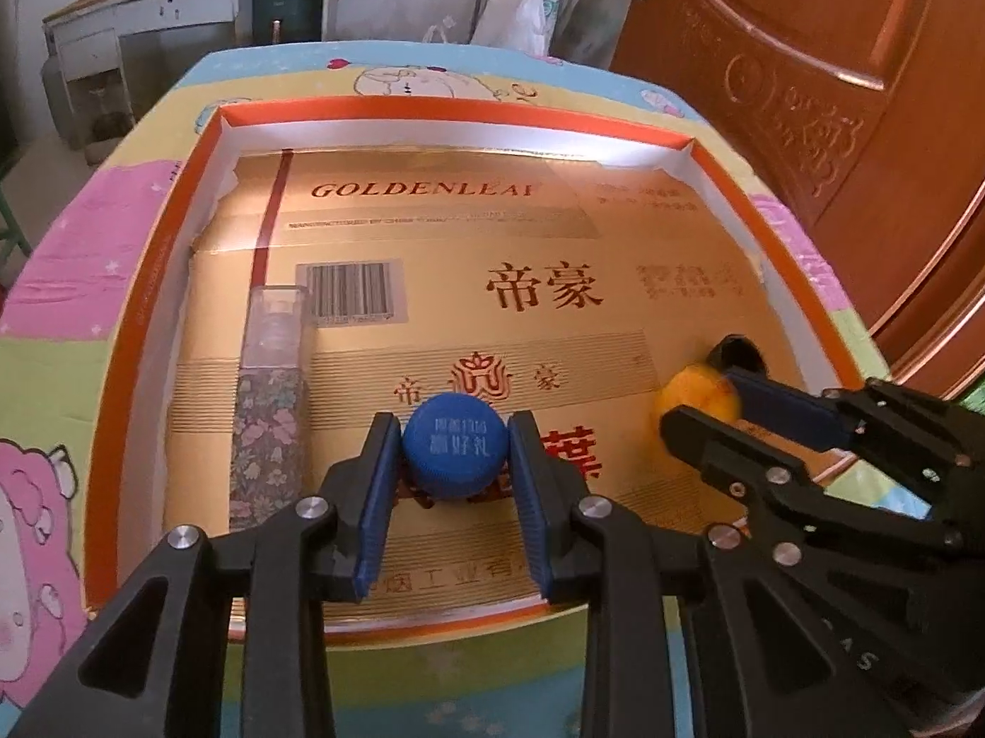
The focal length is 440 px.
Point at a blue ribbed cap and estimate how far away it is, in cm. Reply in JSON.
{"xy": [456, 445], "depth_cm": 10.8}
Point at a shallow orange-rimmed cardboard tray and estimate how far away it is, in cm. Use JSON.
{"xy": [159, 272], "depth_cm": 12.8}
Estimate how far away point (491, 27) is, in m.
1.245
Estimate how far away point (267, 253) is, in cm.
16.1
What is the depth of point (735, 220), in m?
0.221
